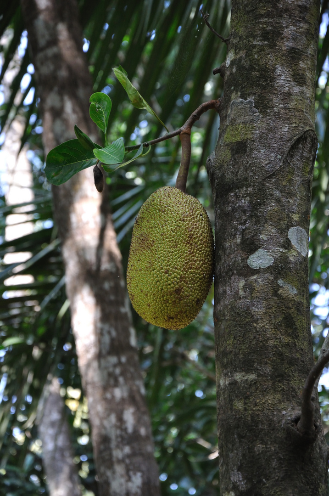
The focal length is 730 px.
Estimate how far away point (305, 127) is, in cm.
147.3
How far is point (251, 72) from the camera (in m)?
1.514
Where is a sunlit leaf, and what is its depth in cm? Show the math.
Location: (134, 93)
Edge pixels: (114, 68), (168, 131)
Apparent span = √((168 - 114)² + (131 - 68)²) = 83 px
Physical span ≈ 18.3 cm
Depth = focal length · physical span / apparent span = 730 · 18.3 / 83 = 161.0 cm
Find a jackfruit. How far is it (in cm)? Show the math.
Location: (170, 259)
Edge pixels: (166, 328), (174, 188)
Apparent span = √((174 - 166)² + (328 - 188)²) = 140 px
Physical span ≈ 31.4 cm
Depth = focal length · physical span / apparent span = 730 · 31.4 / 140 = 163.7 cm
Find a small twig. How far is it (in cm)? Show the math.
Location: (184, 127)
Edge pixels: (126, 150), (219, 102)
Apparent span = √((219 - 126)² + (150 - 102)²) = 105 px
Physical span ≈ 23.9 cm
Depth = focal length · physical span / apparent span = 730 · 23.9 / 105 = 166.2 cm
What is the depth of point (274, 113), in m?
1.475
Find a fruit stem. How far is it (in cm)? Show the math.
Location: (184, 160)
Edge pixels: (181, 190), (187, 129)
Apparent span = √((187 - 181)² + (190 - 129)²) = 61 px
Physical span ≈ 14.9 cm
Depth = focal length · physical span / apparent span = 730 · 14.9 / 61 = 178.3 cm
